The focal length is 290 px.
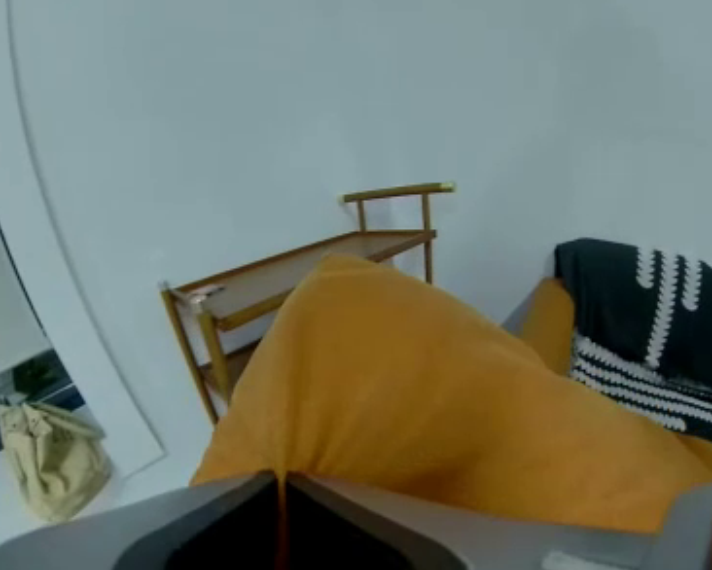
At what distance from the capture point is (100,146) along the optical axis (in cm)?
43.8

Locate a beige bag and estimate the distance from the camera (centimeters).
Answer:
(53, 450), 31.7 centimeters

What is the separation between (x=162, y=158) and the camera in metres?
0.54

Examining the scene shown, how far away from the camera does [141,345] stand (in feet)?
1.74

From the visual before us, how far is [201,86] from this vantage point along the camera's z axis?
1.935 ft

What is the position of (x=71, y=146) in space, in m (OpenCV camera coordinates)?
(-0.523, -0.301, 0.391)

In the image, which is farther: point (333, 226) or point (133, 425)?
point (333, 226)

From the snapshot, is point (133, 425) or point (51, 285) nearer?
point (51, 285)

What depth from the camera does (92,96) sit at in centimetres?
40.7

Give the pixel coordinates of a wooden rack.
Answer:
[290,275]

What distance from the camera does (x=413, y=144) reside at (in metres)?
0.95

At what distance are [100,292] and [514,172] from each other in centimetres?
107.6

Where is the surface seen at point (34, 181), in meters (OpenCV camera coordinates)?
(-0.566, -0.227, 0.339)

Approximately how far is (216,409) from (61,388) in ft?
1.93

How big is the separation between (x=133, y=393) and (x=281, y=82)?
91.9 cm

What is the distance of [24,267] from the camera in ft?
1.10

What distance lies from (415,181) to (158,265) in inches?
32.17

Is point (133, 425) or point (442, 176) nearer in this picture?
point (133, 425)

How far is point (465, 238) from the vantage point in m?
0.96
